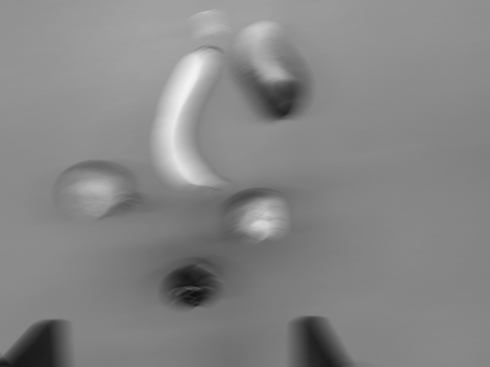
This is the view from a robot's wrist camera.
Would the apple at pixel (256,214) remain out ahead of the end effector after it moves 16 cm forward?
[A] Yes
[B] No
A
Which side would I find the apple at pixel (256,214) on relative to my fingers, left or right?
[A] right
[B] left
A
